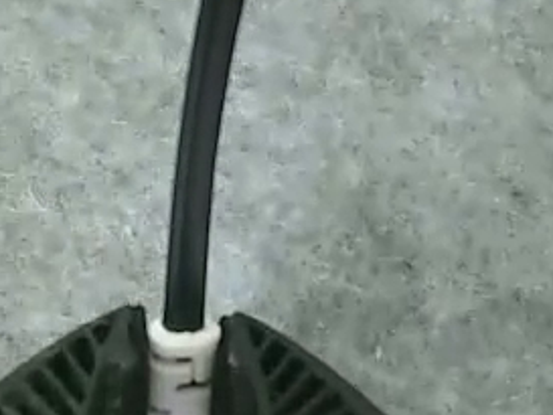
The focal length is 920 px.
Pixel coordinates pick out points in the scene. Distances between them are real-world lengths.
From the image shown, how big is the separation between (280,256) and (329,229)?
1.2 cm

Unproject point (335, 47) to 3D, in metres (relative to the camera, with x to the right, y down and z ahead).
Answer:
(0.013, -0.036, 0.209)

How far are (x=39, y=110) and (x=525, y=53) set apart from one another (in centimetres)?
11.1

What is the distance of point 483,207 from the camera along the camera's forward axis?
205mm

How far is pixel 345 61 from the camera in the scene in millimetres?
209

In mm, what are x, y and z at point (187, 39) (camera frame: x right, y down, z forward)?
(-20, -39, 209)

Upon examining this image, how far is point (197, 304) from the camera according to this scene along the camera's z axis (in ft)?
0.434

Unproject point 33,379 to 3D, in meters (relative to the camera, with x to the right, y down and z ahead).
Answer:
(-0.030, 0.021, 0.113)

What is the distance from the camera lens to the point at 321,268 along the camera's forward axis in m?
0.202

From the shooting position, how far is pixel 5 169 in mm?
204

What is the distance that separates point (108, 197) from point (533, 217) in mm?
94

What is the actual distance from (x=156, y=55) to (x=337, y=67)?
1.62 inches

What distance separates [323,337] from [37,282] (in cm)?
6.4

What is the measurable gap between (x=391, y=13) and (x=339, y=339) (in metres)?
0.075

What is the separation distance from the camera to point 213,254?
0.202m

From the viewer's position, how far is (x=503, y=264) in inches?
8.01

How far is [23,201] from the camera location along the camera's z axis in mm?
203

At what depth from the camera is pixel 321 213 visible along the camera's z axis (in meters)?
0.204
